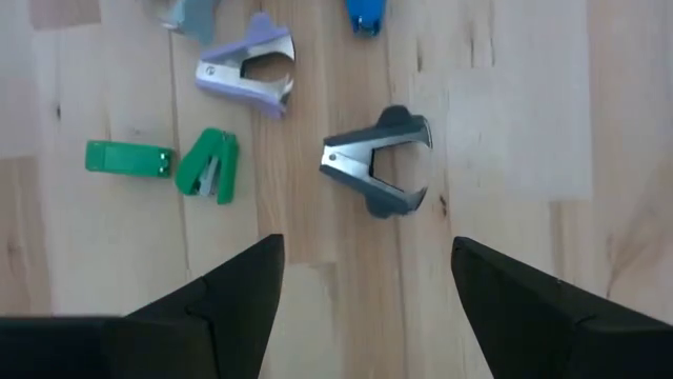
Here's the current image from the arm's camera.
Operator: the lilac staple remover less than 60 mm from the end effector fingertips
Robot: No.
